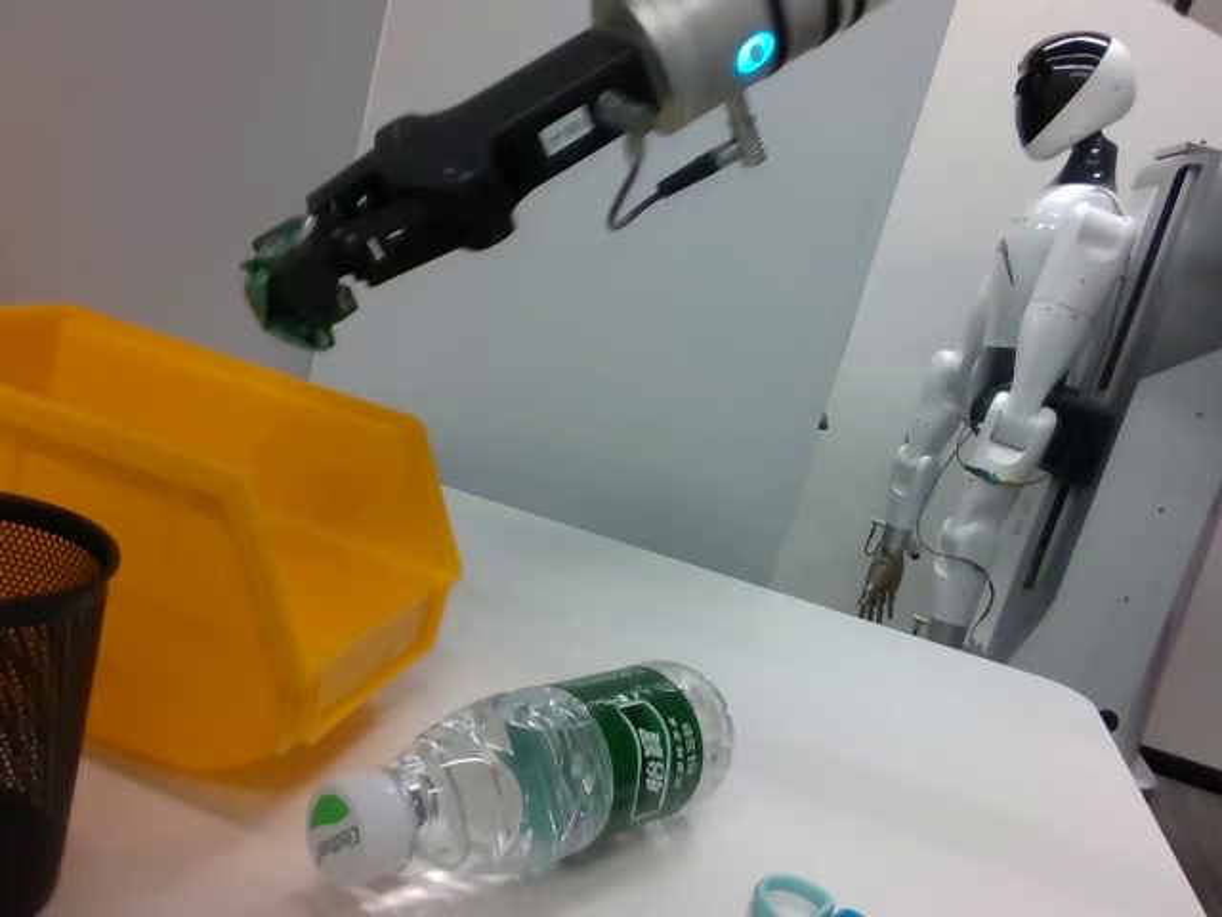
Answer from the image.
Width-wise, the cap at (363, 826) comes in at 3.1 centimetres.
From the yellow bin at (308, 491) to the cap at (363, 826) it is 19.6 centimetres.
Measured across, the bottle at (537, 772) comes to 5.9 centimetres.
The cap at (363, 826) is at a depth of 35.4 centimetres.
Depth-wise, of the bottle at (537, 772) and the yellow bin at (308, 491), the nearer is the bottle.
